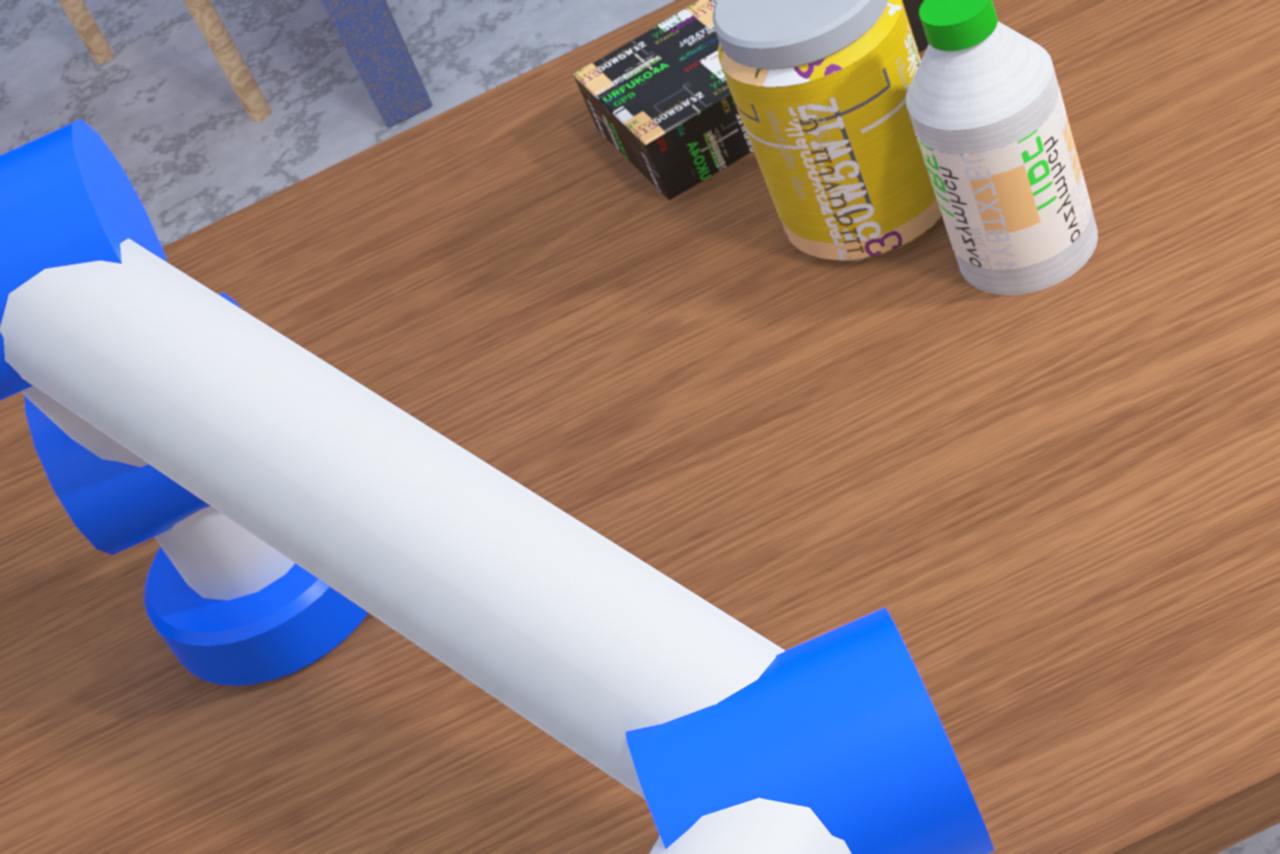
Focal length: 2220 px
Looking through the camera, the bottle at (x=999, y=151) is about 925 mm away.
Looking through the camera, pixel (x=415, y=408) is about 1069 mm away.
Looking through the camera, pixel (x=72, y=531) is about 1093 mm away.
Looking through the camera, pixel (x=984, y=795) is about 790 mm away.
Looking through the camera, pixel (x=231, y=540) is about 935 mm away.
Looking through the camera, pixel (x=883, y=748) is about 643 mm away.
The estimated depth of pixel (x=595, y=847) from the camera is 834 mm.
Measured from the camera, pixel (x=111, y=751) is 966 mm away.
